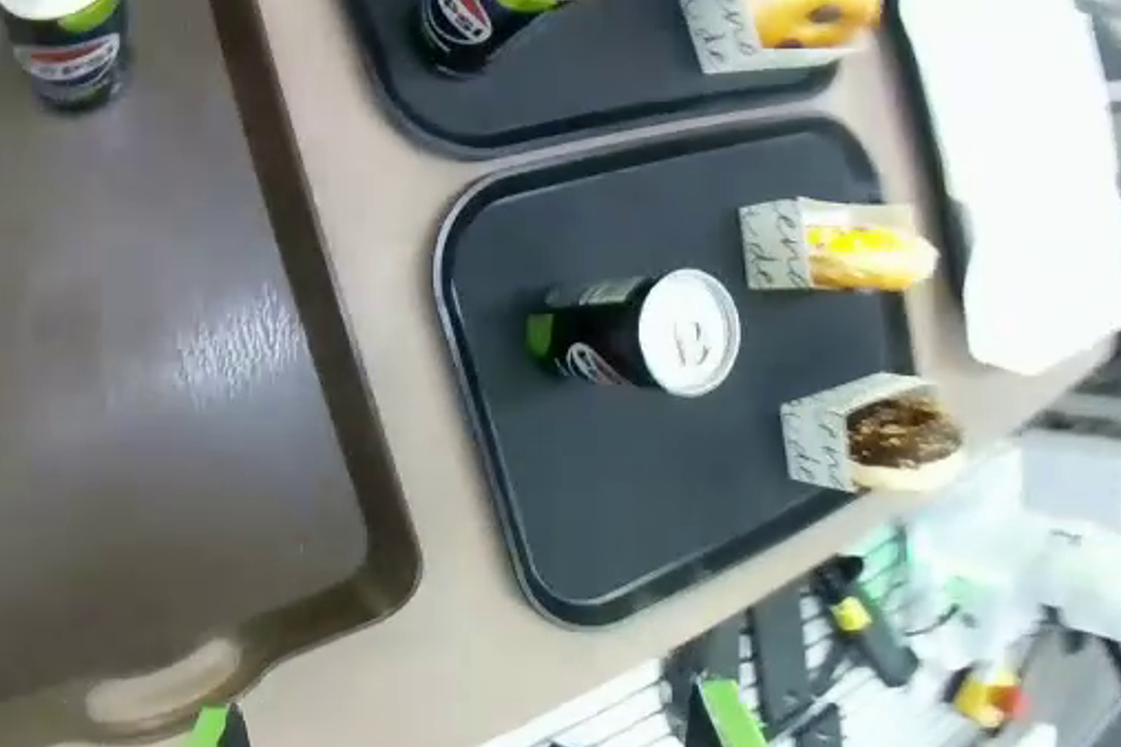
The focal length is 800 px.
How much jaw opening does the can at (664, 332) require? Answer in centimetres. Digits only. 4.5
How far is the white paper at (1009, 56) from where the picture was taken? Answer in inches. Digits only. 18.2
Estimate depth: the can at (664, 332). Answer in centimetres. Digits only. 31.6
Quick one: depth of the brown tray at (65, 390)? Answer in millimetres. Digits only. 337
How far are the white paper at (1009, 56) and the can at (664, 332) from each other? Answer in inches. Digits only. 18.5
